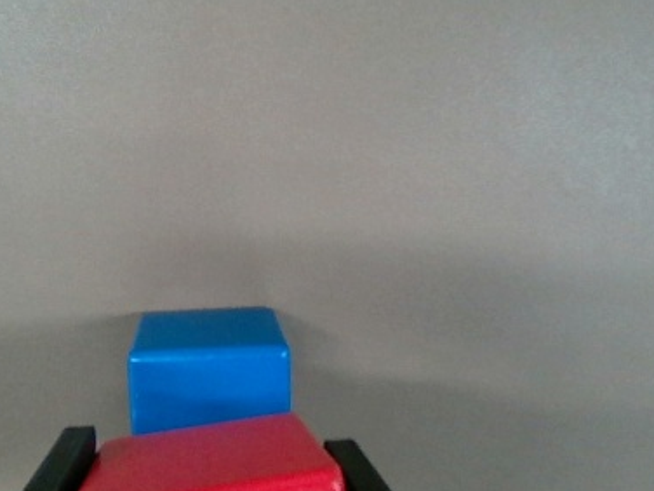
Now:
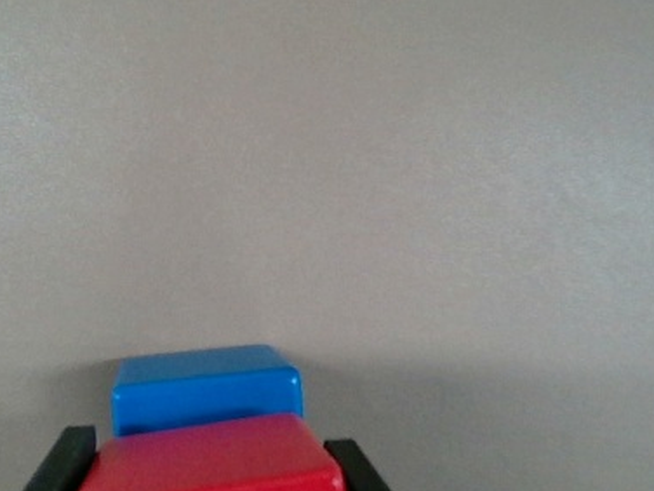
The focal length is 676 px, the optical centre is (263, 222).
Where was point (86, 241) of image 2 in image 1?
[111, 209]
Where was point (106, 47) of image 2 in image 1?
[133, 31]
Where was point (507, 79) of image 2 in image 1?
[517, 71]
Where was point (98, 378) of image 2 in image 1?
[120, 328]
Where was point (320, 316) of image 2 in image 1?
[319, 285]
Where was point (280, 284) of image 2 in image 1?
[284, 256]
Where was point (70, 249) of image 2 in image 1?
[97, 217]
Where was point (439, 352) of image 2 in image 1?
[425, 323]
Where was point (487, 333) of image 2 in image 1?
[472, 308]
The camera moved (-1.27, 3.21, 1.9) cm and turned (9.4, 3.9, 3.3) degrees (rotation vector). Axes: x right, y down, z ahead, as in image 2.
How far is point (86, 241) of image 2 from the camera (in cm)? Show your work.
In image 1: (111, 209)
Lens distortion: small
Corrected for the turn = (111, 209) rotated by (-9.4, -3.9, -3.3) degrees = (62, 332)
Parallax in y = 332 − 241 = 91 px
Pixels from centre = 332 − 222 = 110 px
Depth = (focal length × move down − pixels from centre × move ahead) / parallax = (676 × 3.21 − 110 × 1.9) / 91 = (2169.96 − 209) / 91 = 1960.96 / 91 = 21.5 cm
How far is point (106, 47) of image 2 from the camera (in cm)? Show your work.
In image 1: (133, 31)
Lens distortion: small
Corrected for the turn = (133, 31) rotated by (-9.4, -3.9, -3.3) degrees = (82, 153)
Parallax in y = 153 − 47 = 106 px
Pixels from centre = 153 − 222 = -69 px
Depth = (focal length × move down − pixels from centre × move ahead) / parallax = (676 × 3.21 − (-69) × 1.9) / 106 = (2169.96 − (-131.1)) / 106 = 2301.06 / 106 = 21.7 cm
